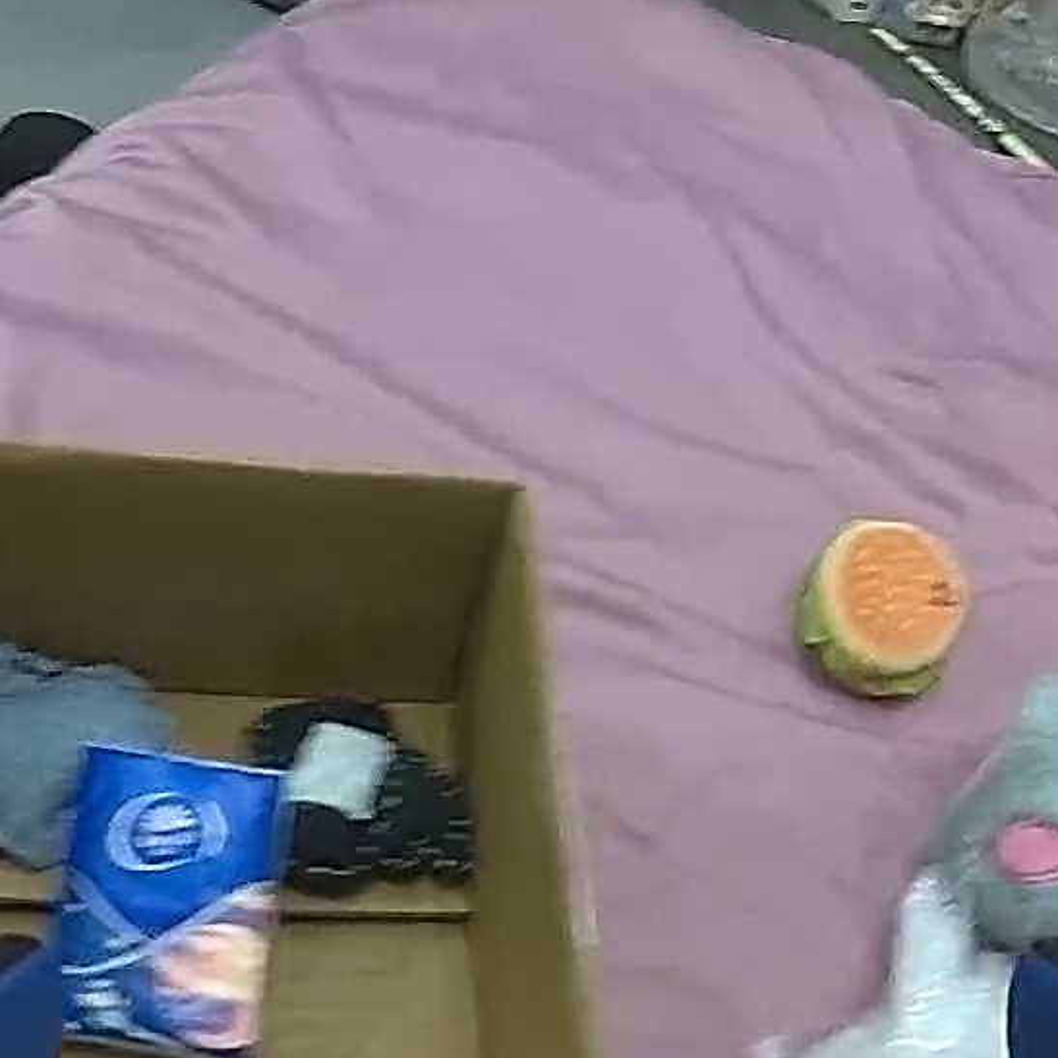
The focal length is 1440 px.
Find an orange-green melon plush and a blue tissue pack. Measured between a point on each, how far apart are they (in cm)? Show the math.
Orange-green melon plush: at (882, 608), depth ≈ 44.9 cm
Blue tissue pack: at (173, 904), depth ≈ 32.8 cm
Offset in the image plane ≈ 20.7 cm
Depth offset = 44.9 - 32.8 = 12.1 cm
Straight-line distance = √(offset in the image plane² + depth offset²) = √(20.7² + 12.1²) = 24.0 cm
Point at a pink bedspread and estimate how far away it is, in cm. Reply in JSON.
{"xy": [656, 246], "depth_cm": 55.7}
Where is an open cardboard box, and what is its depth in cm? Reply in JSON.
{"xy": [550, 788], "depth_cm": 30.4}
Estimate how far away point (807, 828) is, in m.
0.41
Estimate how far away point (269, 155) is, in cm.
54.3
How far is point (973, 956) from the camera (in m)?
0.36
